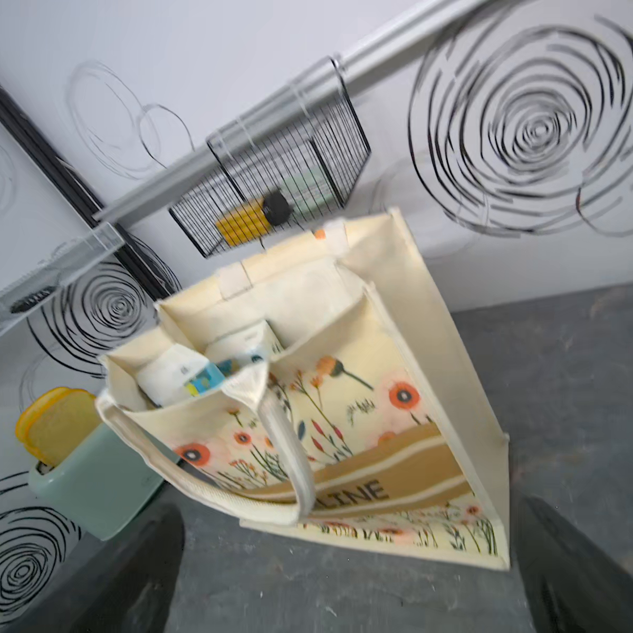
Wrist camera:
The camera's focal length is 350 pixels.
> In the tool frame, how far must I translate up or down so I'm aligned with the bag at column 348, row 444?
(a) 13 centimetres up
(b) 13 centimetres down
(b)
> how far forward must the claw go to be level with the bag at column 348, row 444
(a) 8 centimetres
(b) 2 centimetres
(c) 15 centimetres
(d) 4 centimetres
(c)
